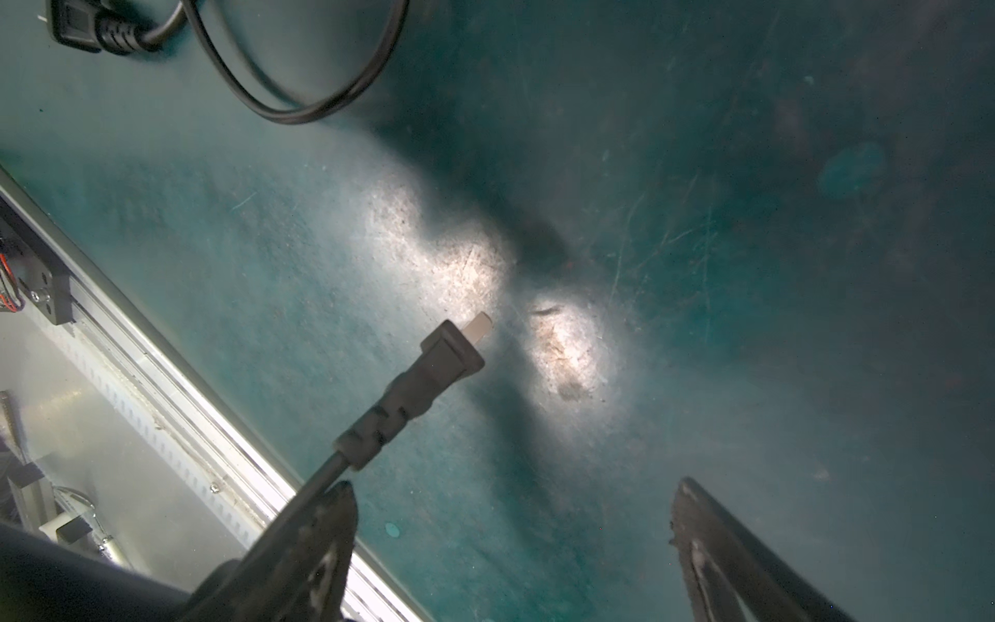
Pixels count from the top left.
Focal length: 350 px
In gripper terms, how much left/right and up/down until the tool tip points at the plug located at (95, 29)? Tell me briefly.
Shift 8.3 inches to the left and 4.9 inches up.
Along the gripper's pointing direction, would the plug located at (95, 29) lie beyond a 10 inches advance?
nope
